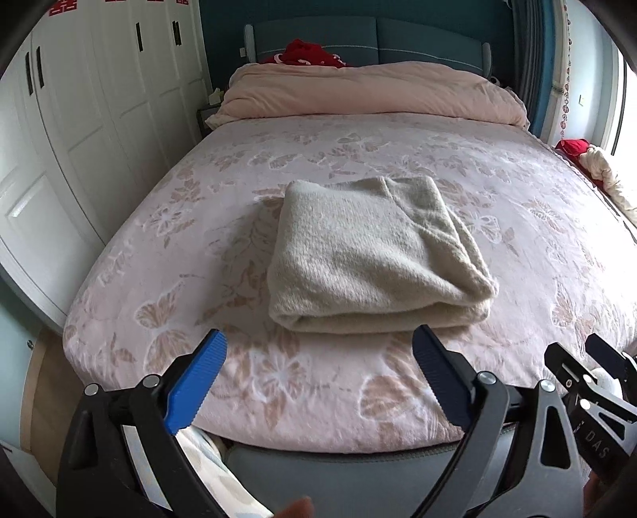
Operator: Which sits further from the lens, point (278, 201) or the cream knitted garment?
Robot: Point (278, 201).
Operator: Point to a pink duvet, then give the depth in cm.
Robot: (370, 92), 84.6 cm
